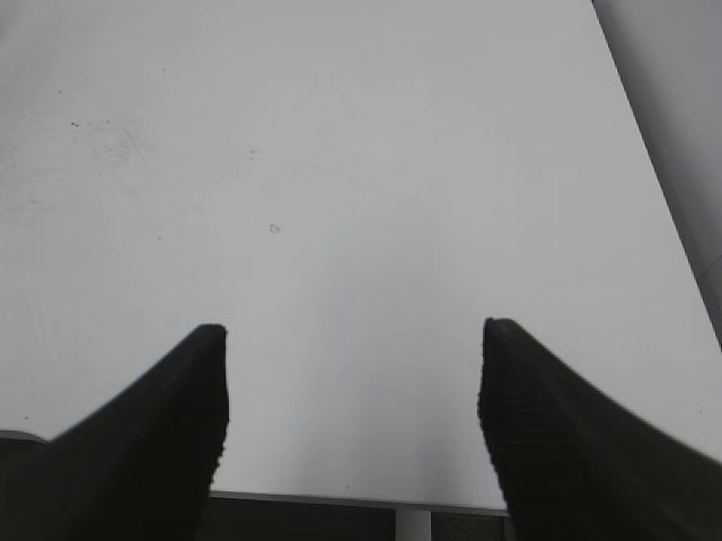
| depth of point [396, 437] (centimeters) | 35 |
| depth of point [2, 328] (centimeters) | 37 |
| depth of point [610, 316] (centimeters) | 43 |
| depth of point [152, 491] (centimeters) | 8 |
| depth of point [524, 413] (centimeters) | 10 |
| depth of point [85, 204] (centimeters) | 44 |
